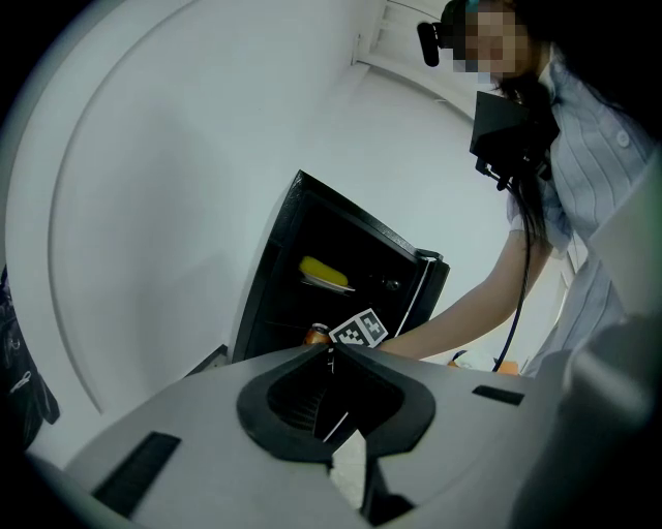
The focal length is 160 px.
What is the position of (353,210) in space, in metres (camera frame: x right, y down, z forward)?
(0.036, -0.090, 0.250)

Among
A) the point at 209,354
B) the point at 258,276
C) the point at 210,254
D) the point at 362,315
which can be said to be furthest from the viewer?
the point at 209,354

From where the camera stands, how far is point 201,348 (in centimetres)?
71.9

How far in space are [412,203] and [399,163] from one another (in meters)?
0.277

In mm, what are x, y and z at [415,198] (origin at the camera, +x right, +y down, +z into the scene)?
(547, -431, 907)

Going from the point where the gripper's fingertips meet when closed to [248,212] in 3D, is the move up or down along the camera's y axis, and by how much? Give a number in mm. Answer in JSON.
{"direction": "up", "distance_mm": 309}

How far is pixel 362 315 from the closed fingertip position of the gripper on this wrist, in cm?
18.6

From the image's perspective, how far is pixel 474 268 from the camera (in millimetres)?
1006

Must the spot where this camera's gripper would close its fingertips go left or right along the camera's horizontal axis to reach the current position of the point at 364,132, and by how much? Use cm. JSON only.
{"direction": "right", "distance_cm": 20.5}

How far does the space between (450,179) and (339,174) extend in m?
0.861

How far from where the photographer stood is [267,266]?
20.9 cm

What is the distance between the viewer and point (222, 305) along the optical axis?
0.728 metres

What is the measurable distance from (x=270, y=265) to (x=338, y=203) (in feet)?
0.460

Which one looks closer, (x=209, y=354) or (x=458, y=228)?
(x=209, y=354)

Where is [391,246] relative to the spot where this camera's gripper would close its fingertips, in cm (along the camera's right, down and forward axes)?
(11.6, -9.1, 20.0)

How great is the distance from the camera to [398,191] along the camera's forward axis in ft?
2.929

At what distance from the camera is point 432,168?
2.962 ft

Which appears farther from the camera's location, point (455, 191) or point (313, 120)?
point (455, 191)

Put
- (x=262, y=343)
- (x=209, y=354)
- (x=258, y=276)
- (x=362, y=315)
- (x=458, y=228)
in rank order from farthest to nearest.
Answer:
(x=458, y=228) → (x=209, y=354) → (x=262, y=343) → (x=362, y=315) → (x=258, y=276)

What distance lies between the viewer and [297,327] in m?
0.558

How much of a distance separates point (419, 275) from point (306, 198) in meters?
0.325

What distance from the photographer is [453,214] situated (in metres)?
0.950

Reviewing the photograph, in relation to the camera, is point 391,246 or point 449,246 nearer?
point 391,246

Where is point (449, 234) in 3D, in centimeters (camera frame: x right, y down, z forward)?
(84.7, -22.1, 95.8)

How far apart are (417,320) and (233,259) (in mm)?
807

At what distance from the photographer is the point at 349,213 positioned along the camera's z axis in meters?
0.248

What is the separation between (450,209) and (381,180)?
576 mm
